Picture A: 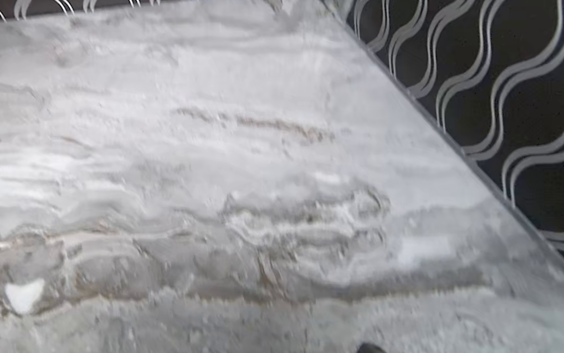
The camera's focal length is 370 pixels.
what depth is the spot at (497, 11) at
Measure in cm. 34 cm
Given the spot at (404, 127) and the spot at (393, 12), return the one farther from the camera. the spot at (393, 12)
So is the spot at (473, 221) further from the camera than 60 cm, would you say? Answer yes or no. no
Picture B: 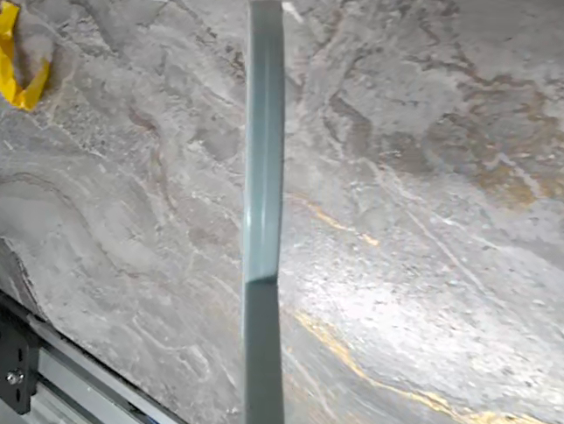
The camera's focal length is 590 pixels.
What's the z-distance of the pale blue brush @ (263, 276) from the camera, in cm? 12 cm
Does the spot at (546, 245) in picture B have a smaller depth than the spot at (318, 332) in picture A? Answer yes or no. no
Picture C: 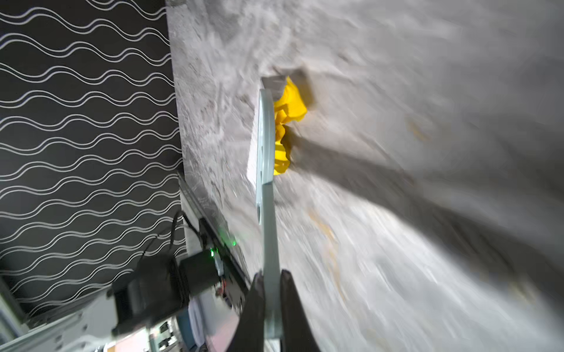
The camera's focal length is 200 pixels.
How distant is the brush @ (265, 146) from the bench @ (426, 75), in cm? 8 cm
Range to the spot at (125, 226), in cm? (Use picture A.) 22 cm
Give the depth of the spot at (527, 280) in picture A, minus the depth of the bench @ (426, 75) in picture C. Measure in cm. 16 cm
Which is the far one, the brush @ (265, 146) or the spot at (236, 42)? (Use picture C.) the spot at (236, 42)
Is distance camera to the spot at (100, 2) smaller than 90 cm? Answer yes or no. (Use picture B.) yes
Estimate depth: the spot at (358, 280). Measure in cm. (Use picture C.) 13 cm
